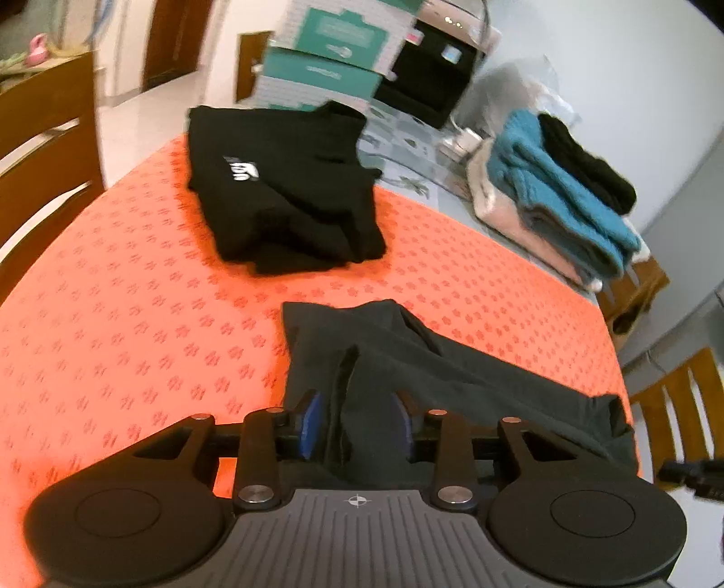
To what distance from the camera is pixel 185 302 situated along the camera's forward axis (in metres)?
0.252

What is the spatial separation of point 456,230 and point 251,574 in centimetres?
50.6

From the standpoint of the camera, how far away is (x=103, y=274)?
23.1 cm

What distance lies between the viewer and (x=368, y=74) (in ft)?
1.260

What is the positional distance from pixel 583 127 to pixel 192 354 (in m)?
1.294

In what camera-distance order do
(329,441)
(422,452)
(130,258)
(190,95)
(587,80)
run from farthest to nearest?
(190,95), (587,80), (130,258), (329,441), (422,452)

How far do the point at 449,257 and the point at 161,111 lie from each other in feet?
8.269

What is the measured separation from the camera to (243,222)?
0.261 m

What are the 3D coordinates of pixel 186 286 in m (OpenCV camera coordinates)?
(-0.144, -0.024, 0.261)

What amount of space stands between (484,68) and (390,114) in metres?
0.400

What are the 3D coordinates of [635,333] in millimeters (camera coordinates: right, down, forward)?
(1116, 74, 1024)

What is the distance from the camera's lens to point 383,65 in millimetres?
375

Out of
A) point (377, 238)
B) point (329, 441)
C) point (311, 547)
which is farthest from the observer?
point (377, 238)

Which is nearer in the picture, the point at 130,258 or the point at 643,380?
the point at 130,258

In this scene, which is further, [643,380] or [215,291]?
[643,380]

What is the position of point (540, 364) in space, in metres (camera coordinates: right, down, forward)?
(0.229, 0.063, 0.380)

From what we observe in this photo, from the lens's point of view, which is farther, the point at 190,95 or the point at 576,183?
the point at 190,95

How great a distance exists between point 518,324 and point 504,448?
0.368 m

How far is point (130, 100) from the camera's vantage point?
1826mm

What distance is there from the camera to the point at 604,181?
450 millimetres

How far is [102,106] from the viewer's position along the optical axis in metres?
1.642

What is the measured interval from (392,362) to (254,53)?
677 millimetres

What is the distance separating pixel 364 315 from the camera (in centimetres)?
27.8
